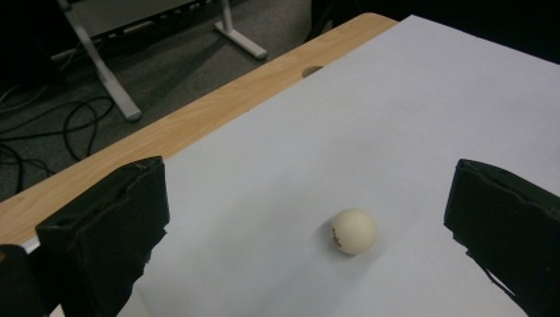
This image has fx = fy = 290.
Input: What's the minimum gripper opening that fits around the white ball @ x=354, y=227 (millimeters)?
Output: roughly 38mm
